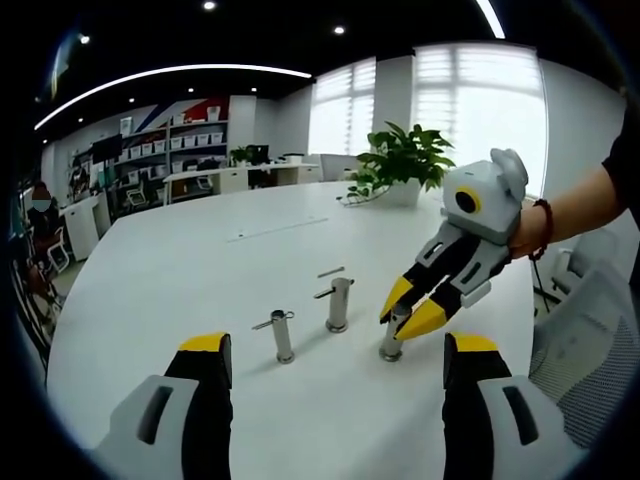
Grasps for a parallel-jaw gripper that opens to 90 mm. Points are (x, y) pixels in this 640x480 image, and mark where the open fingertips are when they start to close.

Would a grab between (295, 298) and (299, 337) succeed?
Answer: No

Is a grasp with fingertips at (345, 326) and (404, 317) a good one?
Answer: No

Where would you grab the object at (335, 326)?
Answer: [[323, 302], [349, 313]]

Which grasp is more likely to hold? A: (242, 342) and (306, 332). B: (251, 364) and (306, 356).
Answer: A

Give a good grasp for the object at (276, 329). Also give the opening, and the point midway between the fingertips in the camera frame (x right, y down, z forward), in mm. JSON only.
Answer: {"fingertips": [[243, 334], [309, 344]], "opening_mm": 63, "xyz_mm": [-53, 88, 174]}

